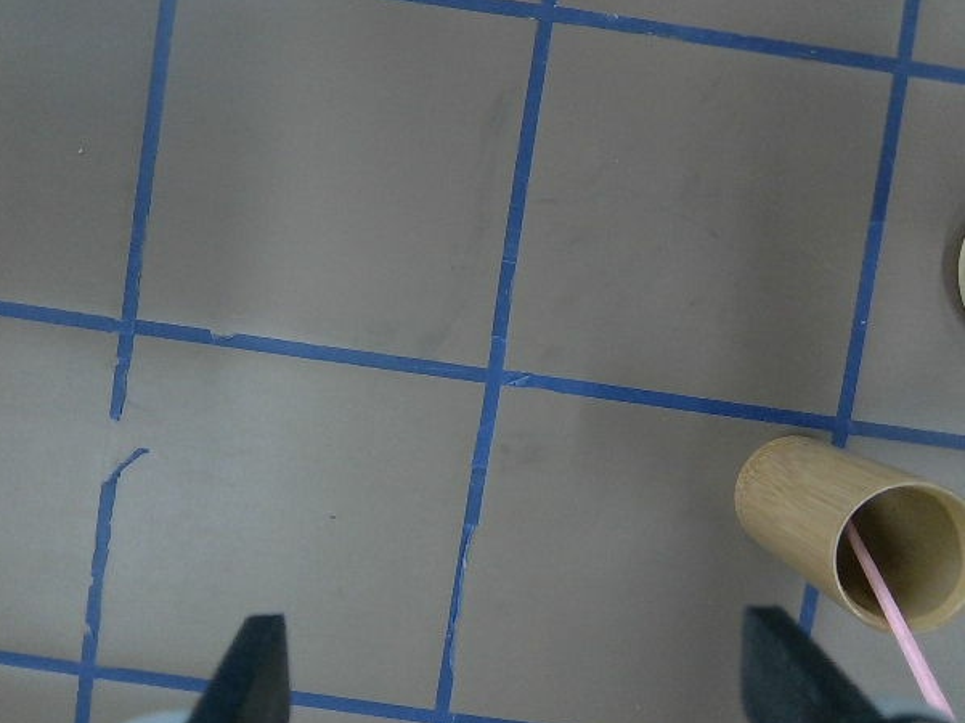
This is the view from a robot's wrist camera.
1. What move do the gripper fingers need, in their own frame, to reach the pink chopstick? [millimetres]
right by 213, down by 115 and forward by 187
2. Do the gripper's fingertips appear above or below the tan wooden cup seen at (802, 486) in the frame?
below
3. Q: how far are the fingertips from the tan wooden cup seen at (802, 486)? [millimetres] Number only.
329
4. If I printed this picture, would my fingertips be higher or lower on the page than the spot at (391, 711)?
higher
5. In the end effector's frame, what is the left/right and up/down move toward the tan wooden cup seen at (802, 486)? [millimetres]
right by 187 and down by 46
